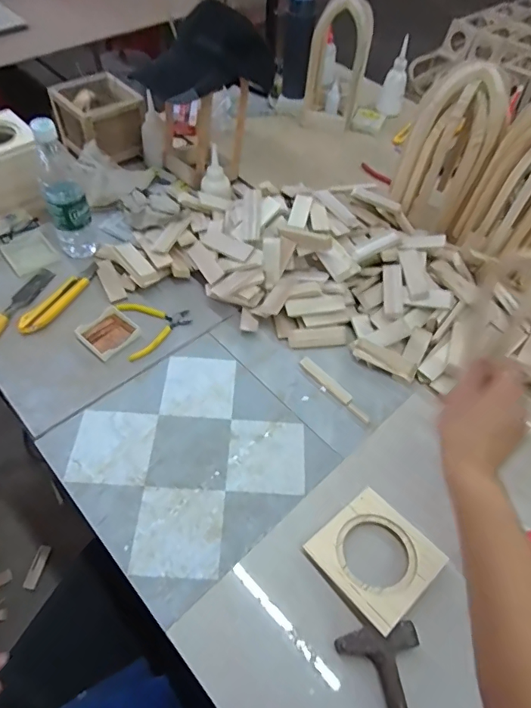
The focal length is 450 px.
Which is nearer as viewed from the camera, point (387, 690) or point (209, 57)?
point (387, 690)

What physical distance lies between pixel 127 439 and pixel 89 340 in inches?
7.19

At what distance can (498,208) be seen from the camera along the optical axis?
75.2 centimetres

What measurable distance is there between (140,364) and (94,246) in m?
0.276

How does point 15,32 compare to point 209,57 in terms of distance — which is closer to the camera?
point 209,57

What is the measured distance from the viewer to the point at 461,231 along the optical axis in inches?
32.65

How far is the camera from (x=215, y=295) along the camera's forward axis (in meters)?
0.734

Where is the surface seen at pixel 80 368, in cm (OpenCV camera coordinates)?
(-27.8, 2.2, 67.1)

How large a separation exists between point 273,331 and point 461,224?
0.413 meters

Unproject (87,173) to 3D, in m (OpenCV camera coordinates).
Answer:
(-0.339, -0.343, 0.847)

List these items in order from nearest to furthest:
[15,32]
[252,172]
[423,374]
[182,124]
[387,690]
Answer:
[387,690]
[423,374]
[182,124]
[252,172]
[15,32]

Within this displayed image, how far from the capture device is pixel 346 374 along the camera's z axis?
0.704 metres

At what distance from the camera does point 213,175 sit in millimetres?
827

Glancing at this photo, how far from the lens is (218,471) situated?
59.7cm

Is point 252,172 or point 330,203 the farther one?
point 252,172

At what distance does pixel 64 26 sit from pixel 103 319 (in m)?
1.364

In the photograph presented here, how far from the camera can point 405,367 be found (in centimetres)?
70.2

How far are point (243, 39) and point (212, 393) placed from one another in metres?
0.621

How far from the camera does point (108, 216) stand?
872mm

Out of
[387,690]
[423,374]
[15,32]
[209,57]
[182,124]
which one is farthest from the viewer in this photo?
[15,32]

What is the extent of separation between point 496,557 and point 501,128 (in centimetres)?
66.5

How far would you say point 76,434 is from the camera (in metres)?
0.615

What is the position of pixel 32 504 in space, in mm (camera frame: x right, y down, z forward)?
(-628, 407, 1203)
